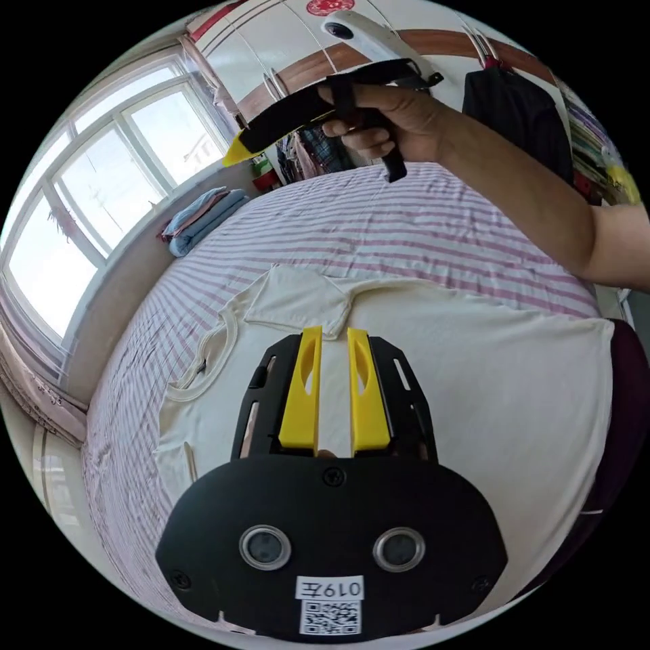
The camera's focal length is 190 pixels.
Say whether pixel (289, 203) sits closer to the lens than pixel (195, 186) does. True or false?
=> True.
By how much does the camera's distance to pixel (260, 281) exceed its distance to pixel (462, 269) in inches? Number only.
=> 8.7
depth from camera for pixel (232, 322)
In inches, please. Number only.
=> 18.5
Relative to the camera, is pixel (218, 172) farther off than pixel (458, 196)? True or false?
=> True.
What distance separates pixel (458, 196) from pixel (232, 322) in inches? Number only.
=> 30.0
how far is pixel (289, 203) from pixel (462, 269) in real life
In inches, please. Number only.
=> 37.0
